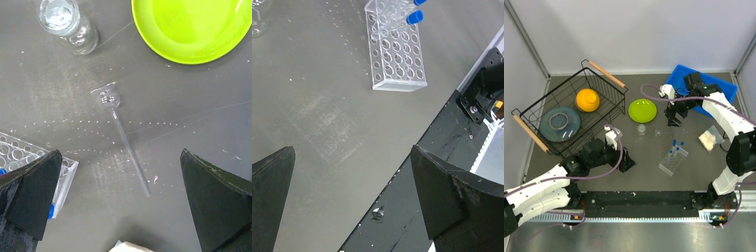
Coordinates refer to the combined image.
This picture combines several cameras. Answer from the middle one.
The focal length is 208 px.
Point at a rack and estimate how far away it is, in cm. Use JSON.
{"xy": [396, 50], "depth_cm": 29.4}
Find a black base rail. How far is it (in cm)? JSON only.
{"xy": [432, 173], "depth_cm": 10.7}
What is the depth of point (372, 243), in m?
0.268
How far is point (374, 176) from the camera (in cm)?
28.6
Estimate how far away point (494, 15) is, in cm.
49.1
